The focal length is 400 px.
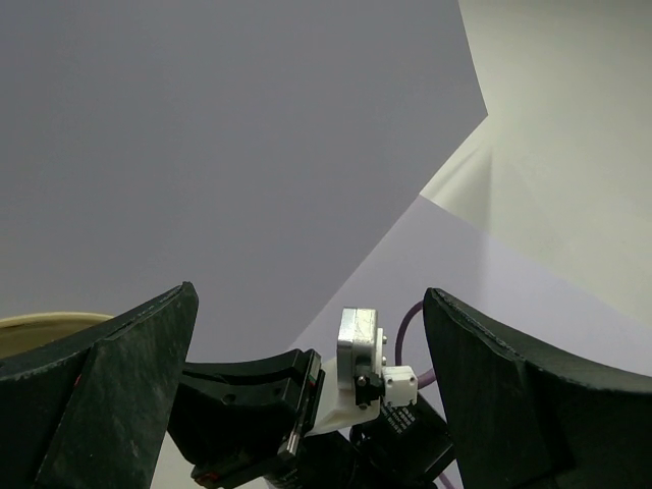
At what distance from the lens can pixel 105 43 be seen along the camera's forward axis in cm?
59.7

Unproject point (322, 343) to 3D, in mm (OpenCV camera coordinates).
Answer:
(-6, 283, 1171)

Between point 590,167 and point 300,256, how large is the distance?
85.7cm

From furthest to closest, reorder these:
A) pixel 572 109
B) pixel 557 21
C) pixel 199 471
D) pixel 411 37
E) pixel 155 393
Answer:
1. pixel 557 21
2. pixel 572 109
3. pixel 411 37
4. pixel 199 471
5. pixel 155 393

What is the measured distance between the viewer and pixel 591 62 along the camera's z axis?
51.12 inches

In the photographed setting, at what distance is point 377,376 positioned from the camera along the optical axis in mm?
231

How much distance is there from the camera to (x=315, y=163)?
3.083 feet

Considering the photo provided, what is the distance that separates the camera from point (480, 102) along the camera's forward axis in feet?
3.90

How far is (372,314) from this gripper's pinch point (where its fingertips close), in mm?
119

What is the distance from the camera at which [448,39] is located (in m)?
0.99

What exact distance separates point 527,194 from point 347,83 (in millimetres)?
645

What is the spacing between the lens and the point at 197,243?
0.86 metres

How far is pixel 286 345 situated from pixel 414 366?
39.8cm

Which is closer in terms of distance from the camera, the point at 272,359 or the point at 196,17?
the point at 272,359

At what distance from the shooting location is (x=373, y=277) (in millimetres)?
1192

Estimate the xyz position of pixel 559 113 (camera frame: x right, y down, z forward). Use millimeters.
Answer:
(745, -424, 1250)

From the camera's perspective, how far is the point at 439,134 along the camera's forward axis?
1.15 m

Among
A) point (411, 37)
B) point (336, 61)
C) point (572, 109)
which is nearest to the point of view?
point (336, 61)

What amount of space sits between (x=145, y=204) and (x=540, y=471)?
0.79 m

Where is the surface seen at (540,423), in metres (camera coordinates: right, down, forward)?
(0.037, 0.030, 0.068)

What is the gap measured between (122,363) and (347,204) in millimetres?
988

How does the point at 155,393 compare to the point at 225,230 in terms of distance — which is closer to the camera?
the point at 155,393

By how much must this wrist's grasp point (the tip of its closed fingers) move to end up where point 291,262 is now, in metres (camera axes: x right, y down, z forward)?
(-0.080, 0.022, 0.901)

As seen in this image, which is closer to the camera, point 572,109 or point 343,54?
point 343,54

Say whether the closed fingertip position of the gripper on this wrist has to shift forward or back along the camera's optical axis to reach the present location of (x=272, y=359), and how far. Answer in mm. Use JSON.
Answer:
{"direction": "forward", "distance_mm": 136}

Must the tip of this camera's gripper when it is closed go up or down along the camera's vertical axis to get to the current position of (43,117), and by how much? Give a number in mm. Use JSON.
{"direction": "up", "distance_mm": 215}

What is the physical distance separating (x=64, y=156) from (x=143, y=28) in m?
0.24
